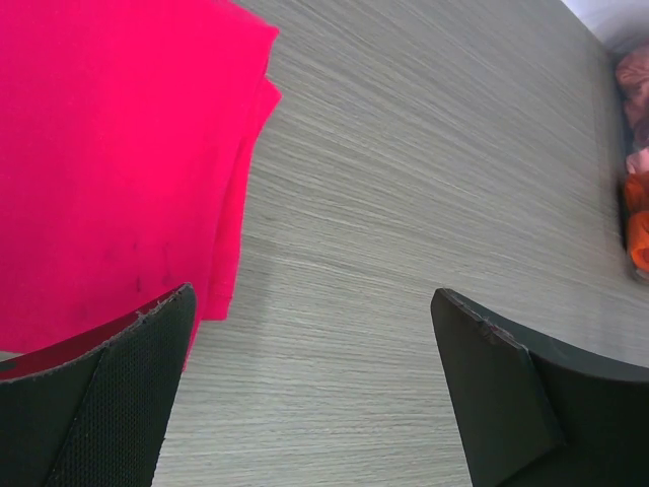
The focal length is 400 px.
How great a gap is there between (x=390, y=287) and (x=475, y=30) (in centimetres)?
31.5

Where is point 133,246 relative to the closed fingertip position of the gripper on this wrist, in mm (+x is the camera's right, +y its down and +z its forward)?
(-93, -18, 50)

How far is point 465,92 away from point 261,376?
34.1 cm

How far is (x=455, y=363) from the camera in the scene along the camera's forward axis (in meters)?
0.125

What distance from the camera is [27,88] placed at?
6.82 inches

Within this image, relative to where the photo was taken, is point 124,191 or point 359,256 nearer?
point 124,191

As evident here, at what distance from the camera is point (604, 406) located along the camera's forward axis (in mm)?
61

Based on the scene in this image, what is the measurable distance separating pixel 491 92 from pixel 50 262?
43.5 cm

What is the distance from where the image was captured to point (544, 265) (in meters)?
0.440

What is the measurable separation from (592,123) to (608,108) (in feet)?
0.258

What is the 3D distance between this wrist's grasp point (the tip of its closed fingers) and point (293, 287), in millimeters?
115

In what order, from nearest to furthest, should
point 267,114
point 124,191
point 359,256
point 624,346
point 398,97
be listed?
point 124,191
point 267,114
point 359,256
point 398,97
point 624,346

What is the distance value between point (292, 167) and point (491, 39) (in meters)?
0.328

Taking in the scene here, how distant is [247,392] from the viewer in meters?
0.235

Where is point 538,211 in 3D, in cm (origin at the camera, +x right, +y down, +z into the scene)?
(24.4, -3.9, 45.2)

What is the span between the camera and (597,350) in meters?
0.480

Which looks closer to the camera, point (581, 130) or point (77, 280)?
point (77, 280)

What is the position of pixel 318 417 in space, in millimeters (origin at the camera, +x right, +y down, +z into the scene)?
(-4, 112, 259)

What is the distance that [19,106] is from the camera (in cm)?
17.1

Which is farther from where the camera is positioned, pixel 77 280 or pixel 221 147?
pixel 221 147

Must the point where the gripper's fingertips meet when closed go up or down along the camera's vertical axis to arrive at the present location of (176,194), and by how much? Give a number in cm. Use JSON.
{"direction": "up", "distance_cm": 4.6}

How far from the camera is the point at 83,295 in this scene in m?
0.183

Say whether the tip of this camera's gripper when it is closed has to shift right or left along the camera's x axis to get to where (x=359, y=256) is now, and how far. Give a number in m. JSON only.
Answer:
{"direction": "right", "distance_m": 0.029}

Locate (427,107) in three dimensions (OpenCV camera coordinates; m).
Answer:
(0.094, -0.128, 0.368)

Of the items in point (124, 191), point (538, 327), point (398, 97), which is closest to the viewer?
point (124, 191)

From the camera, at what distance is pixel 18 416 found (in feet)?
0.200

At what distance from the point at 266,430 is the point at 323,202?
15.4cm
